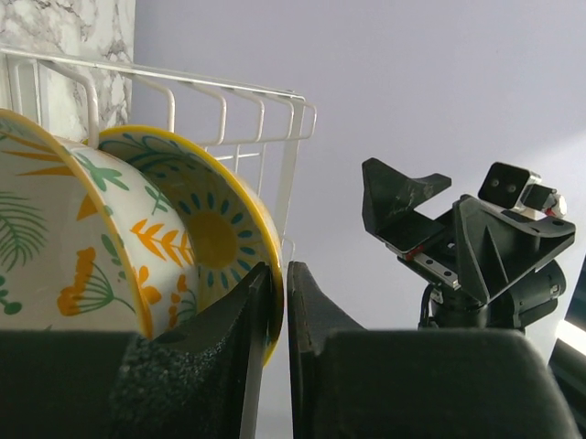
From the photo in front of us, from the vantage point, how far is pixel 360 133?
0.655m

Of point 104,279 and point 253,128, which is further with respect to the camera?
point 253,128

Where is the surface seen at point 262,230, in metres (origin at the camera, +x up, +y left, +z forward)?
(-0.002, 0.012, 0.131)

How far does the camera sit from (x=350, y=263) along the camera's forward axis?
0.712 metres

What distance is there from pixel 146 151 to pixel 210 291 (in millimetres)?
62

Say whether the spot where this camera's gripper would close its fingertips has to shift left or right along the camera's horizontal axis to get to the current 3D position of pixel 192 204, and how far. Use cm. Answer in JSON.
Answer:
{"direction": "left", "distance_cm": 3.7}

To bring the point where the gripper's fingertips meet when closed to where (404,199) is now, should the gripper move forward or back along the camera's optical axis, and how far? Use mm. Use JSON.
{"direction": "forward", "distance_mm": 191}

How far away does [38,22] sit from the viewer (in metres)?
0.262

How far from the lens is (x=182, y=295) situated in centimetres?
11.2

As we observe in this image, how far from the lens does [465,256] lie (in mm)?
240

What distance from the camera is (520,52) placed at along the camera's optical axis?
2.182 feet

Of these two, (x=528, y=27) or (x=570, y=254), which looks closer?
(x=528, y=27)

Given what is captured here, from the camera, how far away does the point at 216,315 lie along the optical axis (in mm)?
89

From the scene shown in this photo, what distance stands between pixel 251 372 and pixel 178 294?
1.31 inches

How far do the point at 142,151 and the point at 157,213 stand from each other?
0.040m

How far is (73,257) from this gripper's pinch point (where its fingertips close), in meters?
0.097

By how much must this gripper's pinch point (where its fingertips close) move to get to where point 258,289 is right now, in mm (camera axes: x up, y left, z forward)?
(-2, 4, -39)

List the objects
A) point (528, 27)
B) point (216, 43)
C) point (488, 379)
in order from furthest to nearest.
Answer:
point (528, 27) → point (216, 43) → point (488, 379)

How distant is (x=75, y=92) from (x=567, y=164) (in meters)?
0.864

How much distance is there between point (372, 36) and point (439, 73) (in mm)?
143

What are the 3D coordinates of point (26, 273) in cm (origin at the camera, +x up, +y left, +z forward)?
(-2.2, 11.9, 15.6)

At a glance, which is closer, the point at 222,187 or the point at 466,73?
the point at 222,187

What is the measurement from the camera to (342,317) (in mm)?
87

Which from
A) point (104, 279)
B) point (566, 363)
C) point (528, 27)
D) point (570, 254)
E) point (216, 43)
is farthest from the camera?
point (566, 363)

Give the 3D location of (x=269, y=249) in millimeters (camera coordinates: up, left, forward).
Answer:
(-9, 10, 132)

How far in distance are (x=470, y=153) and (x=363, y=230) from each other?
0.847ft

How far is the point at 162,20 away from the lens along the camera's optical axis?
0.554 meters
